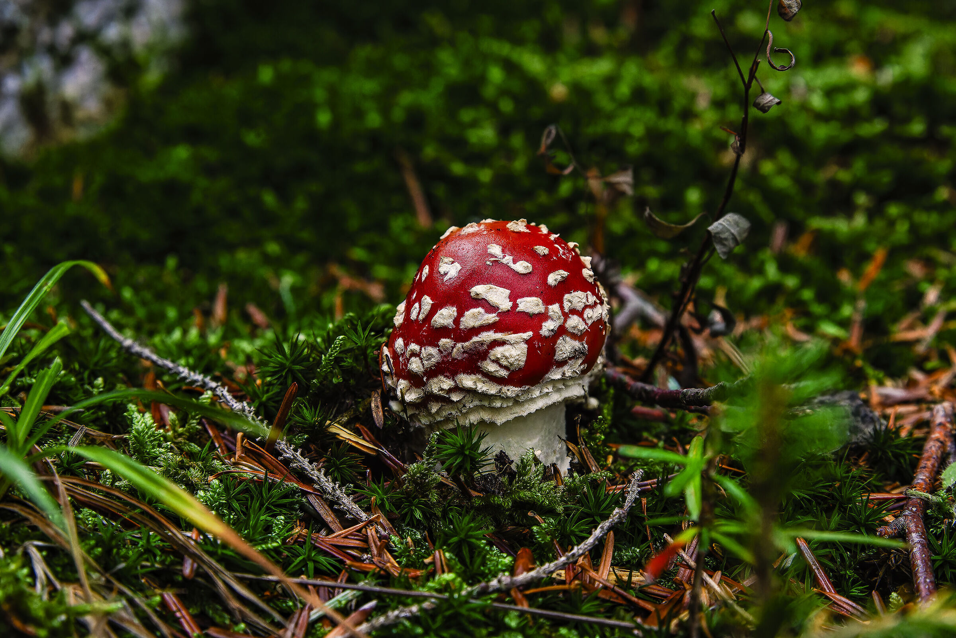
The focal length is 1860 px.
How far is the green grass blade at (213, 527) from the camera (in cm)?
35.9
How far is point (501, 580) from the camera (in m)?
0.42
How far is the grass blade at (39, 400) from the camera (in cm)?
47.1
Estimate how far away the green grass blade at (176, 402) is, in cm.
45.2
